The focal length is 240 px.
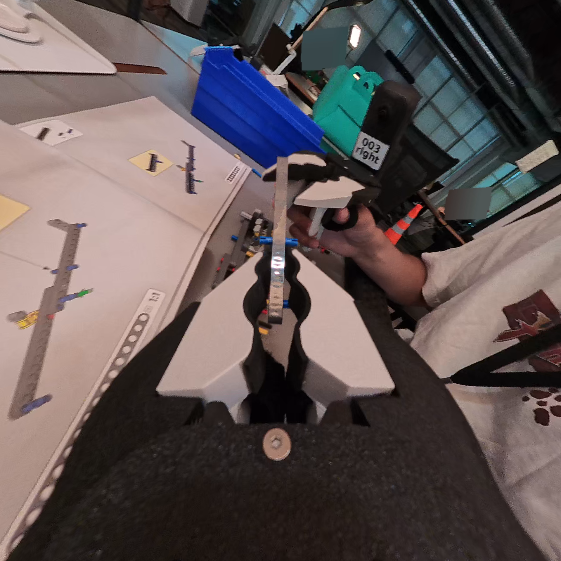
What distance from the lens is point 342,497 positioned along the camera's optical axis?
1.68 inches

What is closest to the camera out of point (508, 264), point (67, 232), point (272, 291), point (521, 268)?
point (272, 291)

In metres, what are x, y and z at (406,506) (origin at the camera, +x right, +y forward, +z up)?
(0.022, 0.042, -0.040)

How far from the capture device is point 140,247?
0.659 feet

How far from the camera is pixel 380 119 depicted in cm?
25.0

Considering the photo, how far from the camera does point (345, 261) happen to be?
472mm

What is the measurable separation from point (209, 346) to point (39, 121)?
316 millimetres

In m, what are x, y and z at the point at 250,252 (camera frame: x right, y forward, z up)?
(-0.038, 0.300, 0.036)

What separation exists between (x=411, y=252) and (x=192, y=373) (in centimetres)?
462.4

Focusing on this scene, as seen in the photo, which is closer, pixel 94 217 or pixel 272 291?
pixel 272 291

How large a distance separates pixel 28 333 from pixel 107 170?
0.182 meters

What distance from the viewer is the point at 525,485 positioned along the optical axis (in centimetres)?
22.8

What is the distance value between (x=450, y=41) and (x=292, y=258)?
7133 millimetres

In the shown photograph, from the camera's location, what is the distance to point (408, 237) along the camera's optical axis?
4.458 m

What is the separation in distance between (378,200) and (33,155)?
1327mm

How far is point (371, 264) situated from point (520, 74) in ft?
21.203

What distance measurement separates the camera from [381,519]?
4.0 cm

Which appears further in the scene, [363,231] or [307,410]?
[363,231]

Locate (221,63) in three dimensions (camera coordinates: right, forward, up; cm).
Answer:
(-12.5, 50.2, 46.3)

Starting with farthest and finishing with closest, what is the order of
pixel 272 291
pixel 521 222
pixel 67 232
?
pixel 521 222, pixel 67 232, pixel 272 291

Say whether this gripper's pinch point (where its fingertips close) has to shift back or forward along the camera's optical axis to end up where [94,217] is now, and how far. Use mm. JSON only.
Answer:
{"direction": "forward", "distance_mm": 44}

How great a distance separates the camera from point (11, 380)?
12.6 centimetres

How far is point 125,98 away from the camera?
0.349m

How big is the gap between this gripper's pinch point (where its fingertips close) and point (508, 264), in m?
0.382

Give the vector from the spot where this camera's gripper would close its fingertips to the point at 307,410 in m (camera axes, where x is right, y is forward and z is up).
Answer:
(0.025, 0.059, -0.132)

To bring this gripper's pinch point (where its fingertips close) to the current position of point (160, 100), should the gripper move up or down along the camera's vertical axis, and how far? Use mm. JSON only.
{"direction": "up", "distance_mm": 298}

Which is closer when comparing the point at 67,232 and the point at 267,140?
the point at 67,232
